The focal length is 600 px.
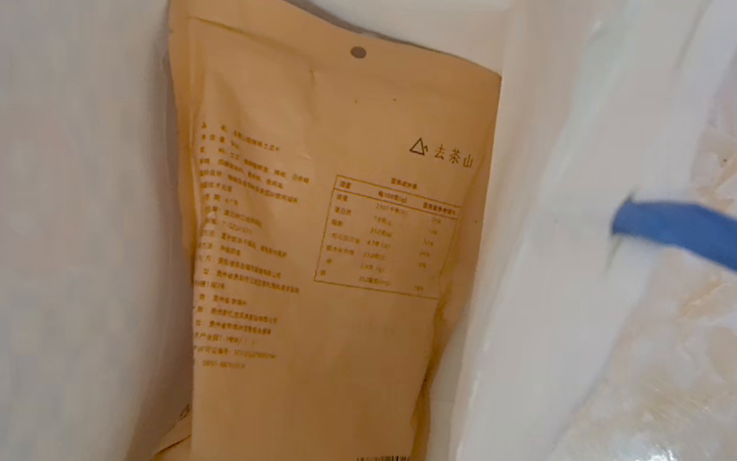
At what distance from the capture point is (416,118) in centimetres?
27.3

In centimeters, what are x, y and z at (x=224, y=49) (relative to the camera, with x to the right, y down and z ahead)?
(-5.6, -6.7, 24.8)

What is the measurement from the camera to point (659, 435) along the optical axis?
0.307m

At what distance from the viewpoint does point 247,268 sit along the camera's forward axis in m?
0.259

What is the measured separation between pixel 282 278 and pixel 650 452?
0.214 metres

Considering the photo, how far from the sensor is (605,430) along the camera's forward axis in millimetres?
312

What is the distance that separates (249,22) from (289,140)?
0.151 ft

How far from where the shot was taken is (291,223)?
264 millimetres

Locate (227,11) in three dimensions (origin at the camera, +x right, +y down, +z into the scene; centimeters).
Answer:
(-5.3, -8.0, 24.3)

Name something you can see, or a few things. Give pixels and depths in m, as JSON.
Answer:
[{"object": "tan snack packet", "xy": [323, 272], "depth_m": 0.273}]

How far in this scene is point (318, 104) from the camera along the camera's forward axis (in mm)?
261

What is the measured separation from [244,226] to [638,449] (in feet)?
0.759

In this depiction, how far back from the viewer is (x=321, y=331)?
0.277 m

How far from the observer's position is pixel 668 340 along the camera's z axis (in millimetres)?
309
